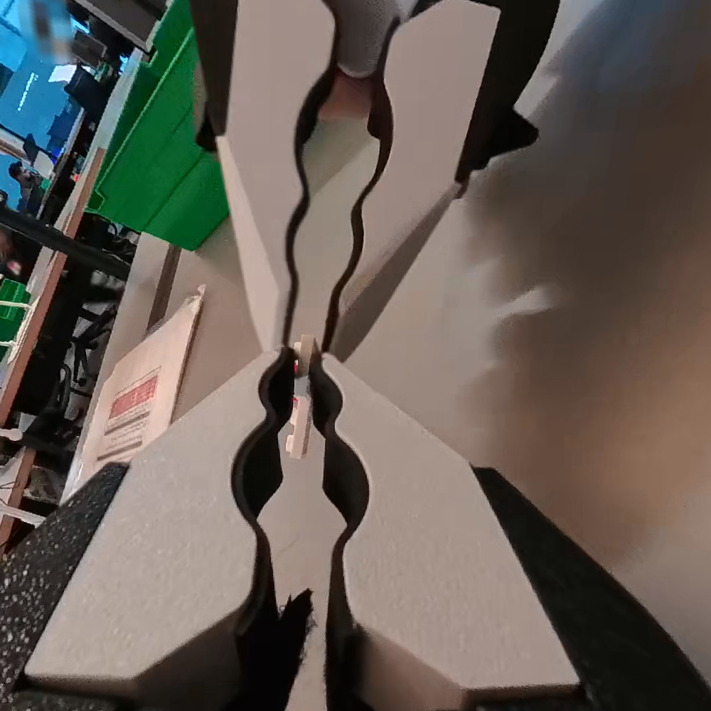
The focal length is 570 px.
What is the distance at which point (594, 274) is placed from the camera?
0.628 feet

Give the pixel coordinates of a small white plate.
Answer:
(302, 409)

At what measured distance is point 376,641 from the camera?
0.066 meters

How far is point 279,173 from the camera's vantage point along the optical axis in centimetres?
15.4

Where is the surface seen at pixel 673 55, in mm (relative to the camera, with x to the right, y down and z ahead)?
(99, -93, 208)

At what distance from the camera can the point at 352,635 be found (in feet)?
0.220

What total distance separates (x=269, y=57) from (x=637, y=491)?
0.144m

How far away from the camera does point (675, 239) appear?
176 millimetres

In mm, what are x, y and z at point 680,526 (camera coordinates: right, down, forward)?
(75, 42, 140)

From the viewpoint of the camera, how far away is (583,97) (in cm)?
23.2

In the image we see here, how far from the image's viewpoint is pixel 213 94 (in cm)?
15.2

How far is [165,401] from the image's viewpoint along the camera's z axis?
440 millimetres
